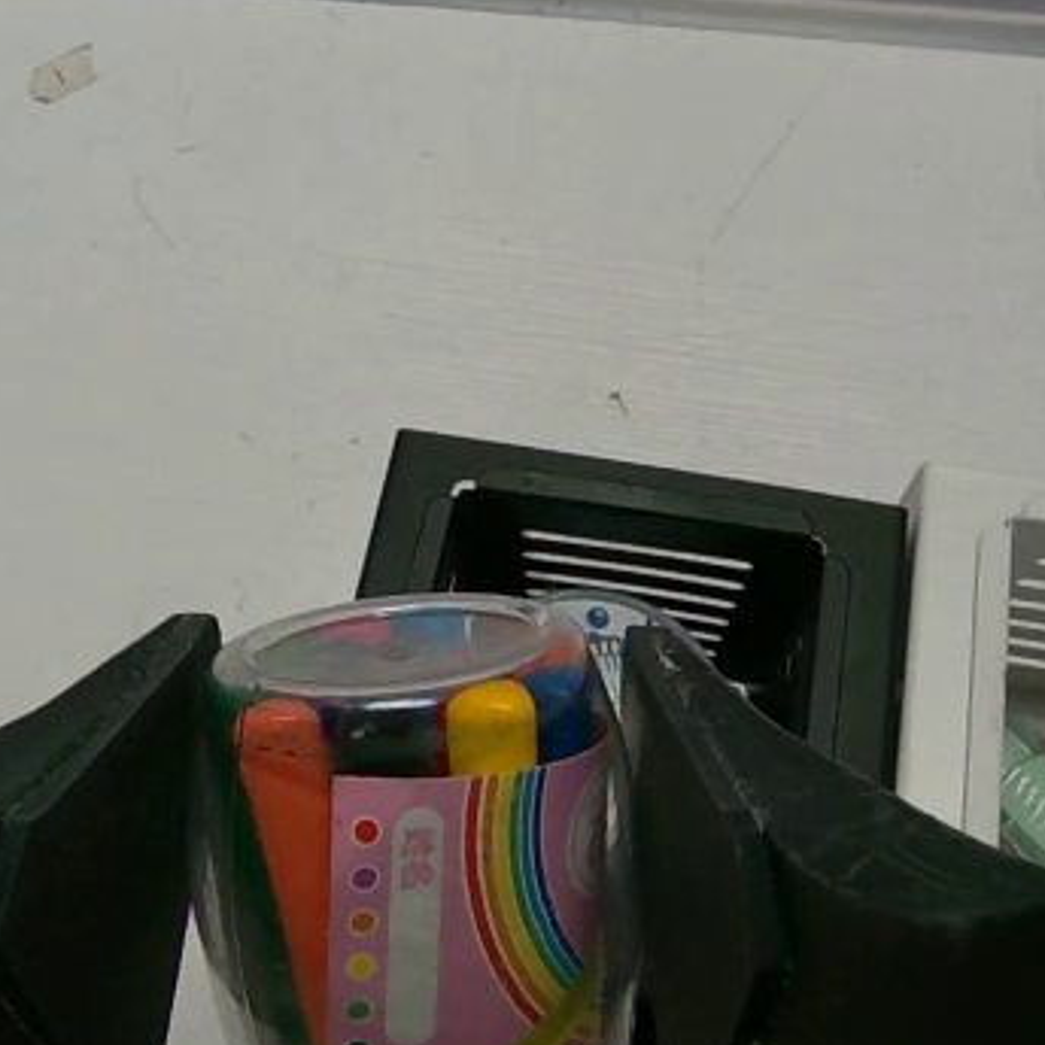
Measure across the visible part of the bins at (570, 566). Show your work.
True size ≈ 10.8 cm
Edge pixels: (375, 518), (902, 650)
Size in pixels = √((902 − 375)² + (650 − 518)²) = 543 px
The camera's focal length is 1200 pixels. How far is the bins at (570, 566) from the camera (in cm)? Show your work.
Distance = focal length × true size ÷ size in pixels = 1200 × 10.8 ÷ 543 = 23.9 cm
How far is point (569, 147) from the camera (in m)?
0.444
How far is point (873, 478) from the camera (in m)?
0.382
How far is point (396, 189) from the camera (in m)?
0.443
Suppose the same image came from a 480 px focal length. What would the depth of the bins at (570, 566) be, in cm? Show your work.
Distance = focal length × true size ÷ size in pixels = 480 × 10.8 ÷ 543 = 9.5 cm
